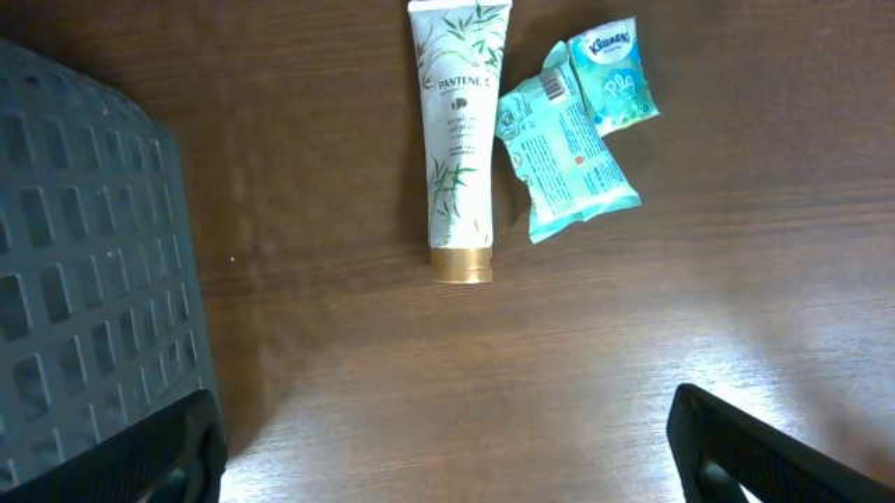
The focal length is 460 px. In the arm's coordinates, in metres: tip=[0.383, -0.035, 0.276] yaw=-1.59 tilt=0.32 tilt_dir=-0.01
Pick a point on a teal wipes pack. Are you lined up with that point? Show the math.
Teal wipes pack: pixel (567, 168)
Spot straight below the gripper: (448, 255)
Offset right in the image: about 0.085 m
Offset up in the image: about 0.063 m
Image right, in the arm's axes = (cos(yaw), sin(yaw)) = (cos(-1.59), sin(-1.59)) = (-0.019, -1.000)
Image up, in the arm's axes = (-sin(yaw), cos(yaw)) = (1.000, -0.019)
Move = offset right * image right + offset up * image up = 0.085 * (-0.019, -1.000) + 0.063 * (1.000, -0.019) = (0.061, -0.086) m
Target = tip + move = (0.383, -0.035) + (0.061, -0.086) = (0.444, -0.121) m
Length of the move = sqrt(0.061^2 + (-0.086)^2) = 0.105 m
Lined up (within 0.02 m)? 0.105 >= 0.02, so no
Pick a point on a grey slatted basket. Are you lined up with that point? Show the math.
Grey slatted basket: pixel (104, 337)
Spot straight below the gripper: (448, 255)
Offset right in the image: about -0.185 m
Offset up in the image: about -0.034 m
Image right, in the arm's axes = (cos(yaw), sin(yaw)) = (cos(-1.59), sin(-1.59)) = (-0.019, -1.000)
Image up, in the arm's axes = (-sin(yaw), cos(yaw)) = (1.000, -0.019)
Move = offset right * image right + offset up * image up = -0.185 * (-0.019, -1.000) + (-0.034) * (1.000, -0.019) = (-0.030, 0.186) m
Target = tip + move = (0.383, -0.035) + (-0.030, 0.186) = (0.353, 0.151) m
Length of the move = sqrt((-0.030)^2 + 0.186^2) = 0.188 m
Lined up (within 0.02 m)? 0.188 >= 0.02, so no
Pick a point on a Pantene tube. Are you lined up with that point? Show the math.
Pantene tube: pixel (457, 25)
Spot straight below the gripper: (448, 255)
Offset right in the image: about 0.005 m
Offset up in the image: about 0.165 m
Image right, in the arm's axes = (cos(yaw), sin(yaw)) = (cos(-1.59), sin(-1.59)) = (-0.019, -1.000)
Image up, in the arm's axes = (-sin(yaw), cos(yaw)) = (1.000, -0.019)
Move = offset right * image right + offset up * image up = 0.005 * (-0.019, -1.000) + 0.165 * (1.000, -0.019) = (0.165, -0.008) m
Target = tip + move = (0.383, -0.035) + (0.165, -0.008) = (0.548, -0.043) m
Length of the move = sqrt(0.165^2 + (-0.008)^2) = 0.165 m
Lined up (within 0.02 m)? 0.165 >= 0.02, so no
